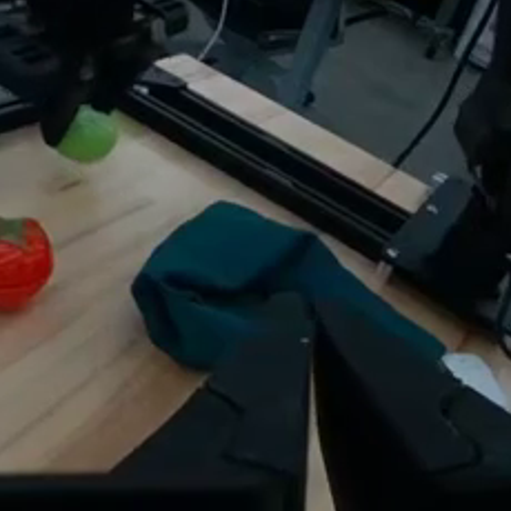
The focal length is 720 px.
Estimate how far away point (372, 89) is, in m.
3.65
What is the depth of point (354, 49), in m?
4.10
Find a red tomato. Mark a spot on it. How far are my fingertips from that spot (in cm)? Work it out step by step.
Where the fingertips would meet: at (310, 337), depth ≈ 11.0 cm
Red tomato: at (5, 249), depth ≈ 40.9 cm
Ahead = object depth − fingertip depth = 40.9 − 11.0 = 29.9 cm
Right of the fingertips ≈ -14.6 cm
Down from the fingertips ≈ 0.3 cm
Distance = √(ahead² + right² + down²) = √(29.9² + (-14.6)² + 0.3²) = 33.3 cm
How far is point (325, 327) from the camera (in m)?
0.09
